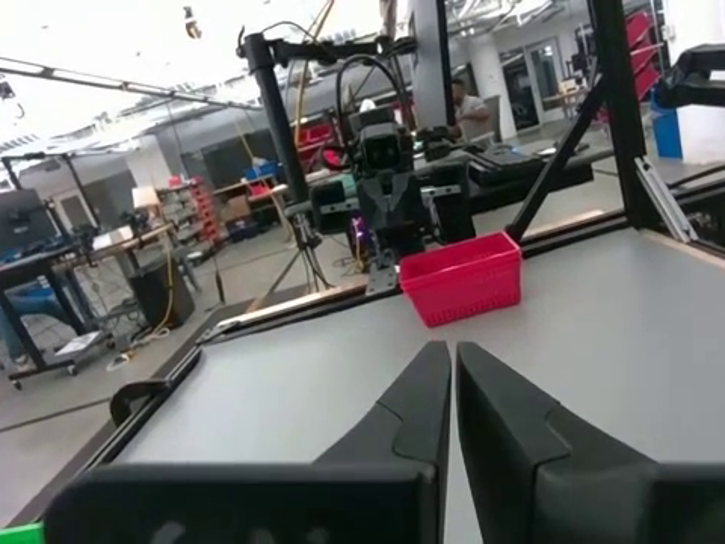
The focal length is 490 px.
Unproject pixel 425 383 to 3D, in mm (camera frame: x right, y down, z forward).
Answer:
(11, 19, 81)

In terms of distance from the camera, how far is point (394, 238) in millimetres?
753

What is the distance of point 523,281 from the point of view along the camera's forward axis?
1.768ft

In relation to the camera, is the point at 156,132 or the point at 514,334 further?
the point at 156,132

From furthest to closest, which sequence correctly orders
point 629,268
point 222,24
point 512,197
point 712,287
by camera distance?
point 222,24 > point 512,197 > point 629,268 > point 712,287

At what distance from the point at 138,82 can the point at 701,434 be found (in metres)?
4.675

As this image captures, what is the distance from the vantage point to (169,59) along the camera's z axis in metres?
4.132

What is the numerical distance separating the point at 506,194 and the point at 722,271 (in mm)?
398

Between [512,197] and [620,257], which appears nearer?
[620,257]

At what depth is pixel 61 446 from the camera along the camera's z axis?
2335mm

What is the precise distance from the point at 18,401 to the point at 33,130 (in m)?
2.229

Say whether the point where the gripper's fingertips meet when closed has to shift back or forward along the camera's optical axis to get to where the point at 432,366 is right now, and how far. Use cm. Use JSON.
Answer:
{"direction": "back", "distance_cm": 1.8}

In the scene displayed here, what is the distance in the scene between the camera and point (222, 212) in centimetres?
434.4

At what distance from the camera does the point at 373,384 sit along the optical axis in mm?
459

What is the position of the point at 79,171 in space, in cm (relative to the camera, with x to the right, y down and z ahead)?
(-231.5, -82.5, 423.5)

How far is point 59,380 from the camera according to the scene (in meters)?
3.150

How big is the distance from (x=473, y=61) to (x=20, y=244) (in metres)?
3.493

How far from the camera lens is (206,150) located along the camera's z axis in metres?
4.340

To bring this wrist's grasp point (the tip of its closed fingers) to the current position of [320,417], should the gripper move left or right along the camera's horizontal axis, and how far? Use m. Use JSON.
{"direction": "left", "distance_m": 0.057}

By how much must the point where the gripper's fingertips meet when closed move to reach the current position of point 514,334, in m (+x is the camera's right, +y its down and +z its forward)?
(0.123, 0.039, 0.341)

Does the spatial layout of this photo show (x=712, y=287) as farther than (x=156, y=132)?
No

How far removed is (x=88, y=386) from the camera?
114.30 inches

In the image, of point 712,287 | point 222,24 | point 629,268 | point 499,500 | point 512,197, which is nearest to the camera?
point 499,500

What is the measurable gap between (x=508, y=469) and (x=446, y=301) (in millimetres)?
474

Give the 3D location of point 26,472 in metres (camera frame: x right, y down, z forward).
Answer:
(-1.445, 0.867, 2.230)

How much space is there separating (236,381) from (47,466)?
7.042ft

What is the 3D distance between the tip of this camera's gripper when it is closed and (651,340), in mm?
337
